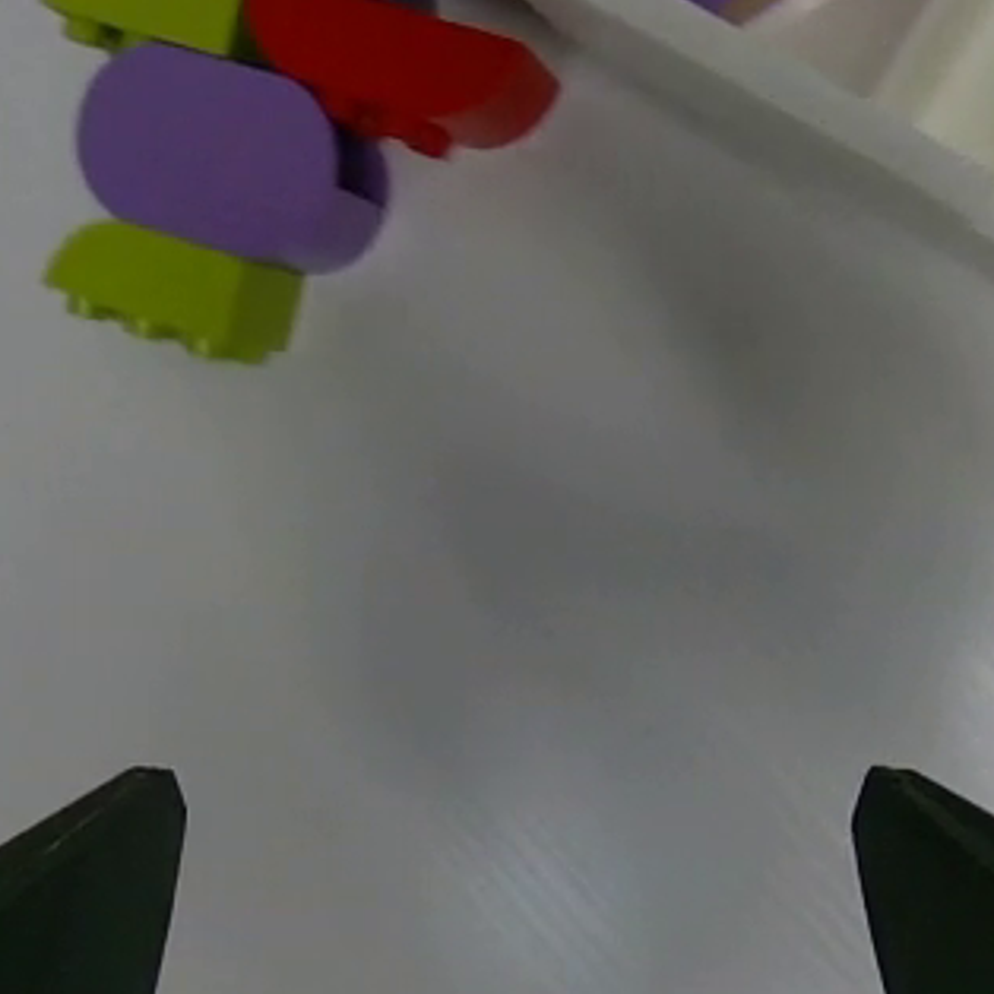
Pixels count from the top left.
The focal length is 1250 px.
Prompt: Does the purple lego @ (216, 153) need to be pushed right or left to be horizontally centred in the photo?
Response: right

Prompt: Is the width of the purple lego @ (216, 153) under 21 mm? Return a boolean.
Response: false

